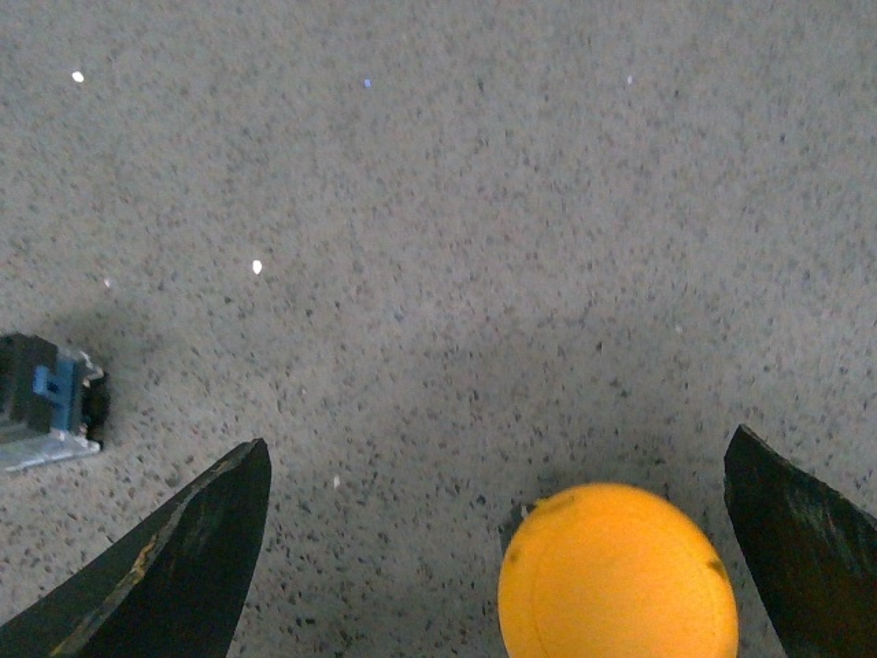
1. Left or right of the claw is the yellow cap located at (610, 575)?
right
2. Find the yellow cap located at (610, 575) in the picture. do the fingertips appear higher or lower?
higher
